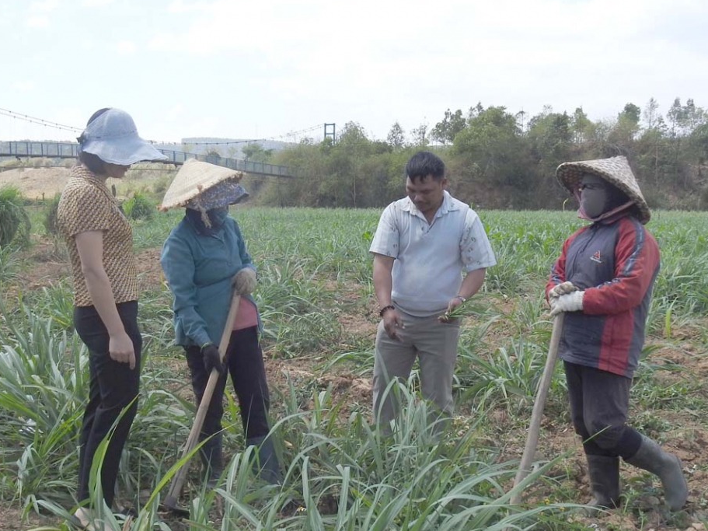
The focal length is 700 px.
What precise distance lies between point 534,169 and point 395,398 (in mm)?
42636

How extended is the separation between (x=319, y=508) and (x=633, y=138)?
51.0 metres

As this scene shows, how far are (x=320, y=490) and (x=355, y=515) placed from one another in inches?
35.9

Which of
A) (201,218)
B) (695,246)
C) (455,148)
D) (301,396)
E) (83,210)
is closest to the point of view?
(83,210)

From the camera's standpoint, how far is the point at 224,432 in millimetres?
3406

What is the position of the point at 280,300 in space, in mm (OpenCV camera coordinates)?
(-653, 313, 6224)

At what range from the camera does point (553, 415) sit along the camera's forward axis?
4.10 metres

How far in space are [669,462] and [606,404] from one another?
0.41m

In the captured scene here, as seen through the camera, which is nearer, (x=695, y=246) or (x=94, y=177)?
(x=94, y=177)

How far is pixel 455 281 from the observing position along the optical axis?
128 inches

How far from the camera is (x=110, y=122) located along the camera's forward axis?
8.64ft

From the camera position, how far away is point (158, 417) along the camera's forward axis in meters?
3.33

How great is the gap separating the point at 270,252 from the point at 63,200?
286 inches

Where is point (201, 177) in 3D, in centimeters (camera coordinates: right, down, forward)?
(-65, -37, 296)

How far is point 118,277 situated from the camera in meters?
2.68

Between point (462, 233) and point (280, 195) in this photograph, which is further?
point (280, 195)

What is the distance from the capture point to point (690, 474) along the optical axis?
3324 millimetres

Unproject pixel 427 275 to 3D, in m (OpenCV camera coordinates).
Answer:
(0.34, 0.05, 3.22)

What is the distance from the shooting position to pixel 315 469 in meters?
2.99

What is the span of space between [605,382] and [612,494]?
0.55m

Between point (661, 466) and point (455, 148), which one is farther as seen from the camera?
point (455, 148)

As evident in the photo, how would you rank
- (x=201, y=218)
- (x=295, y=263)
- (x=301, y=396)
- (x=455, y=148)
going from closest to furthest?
(x=201, y=218) < (x=301, y=396) < (x=295, y=263) < (x=455, y=148)

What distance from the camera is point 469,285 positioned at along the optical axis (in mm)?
3212
